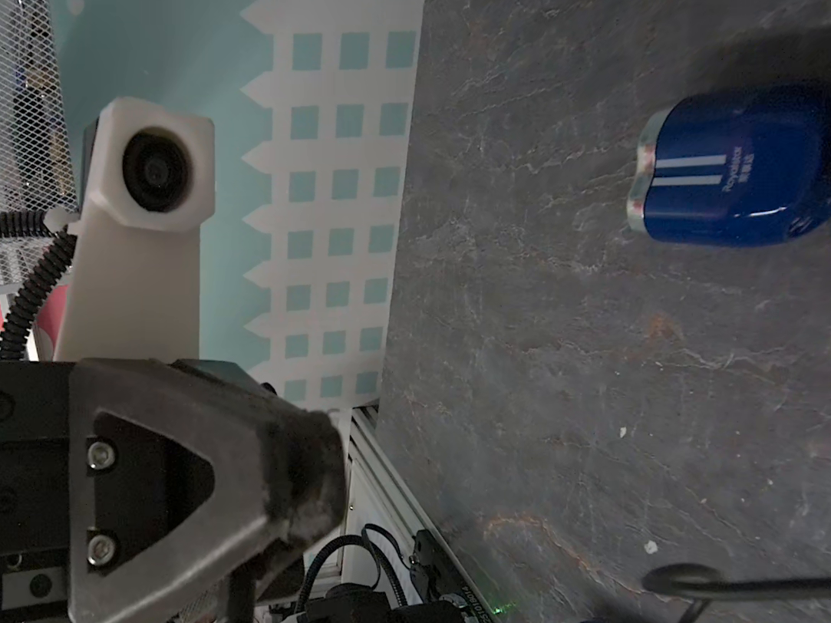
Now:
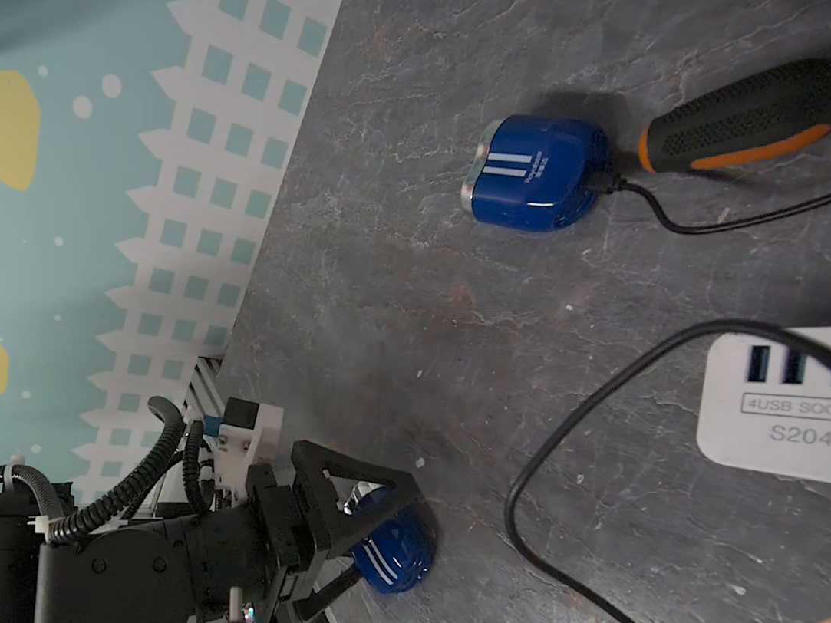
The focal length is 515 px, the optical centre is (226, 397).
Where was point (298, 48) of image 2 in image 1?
[388, 67]
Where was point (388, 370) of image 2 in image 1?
[577, 427]
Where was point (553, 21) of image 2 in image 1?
out of view
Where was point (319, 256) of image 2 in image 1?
[460, 293]
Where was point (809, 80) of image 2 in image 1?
out of view
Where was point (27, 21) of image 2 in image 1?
hidden
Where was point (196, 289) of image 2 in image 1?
[335, 343]
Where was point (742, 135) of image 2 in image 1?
out of view
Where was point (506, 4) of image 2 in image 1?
out of view
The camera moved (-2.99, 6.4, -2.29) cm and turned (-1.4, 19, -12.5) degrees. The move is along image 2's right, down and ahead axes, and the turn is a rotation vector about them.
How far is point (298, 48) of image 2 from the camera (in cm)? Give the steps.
Match in image 1: (388, 67)
Lens distortion: small, but non-square pixels can throw off triangulation
Estimated depth ≈ 59.2 cm
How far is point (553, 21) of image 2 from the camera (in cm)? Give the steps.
Match in image 1: out of view, so can't triangulate
Estimated depth ≈ 30.7 cm
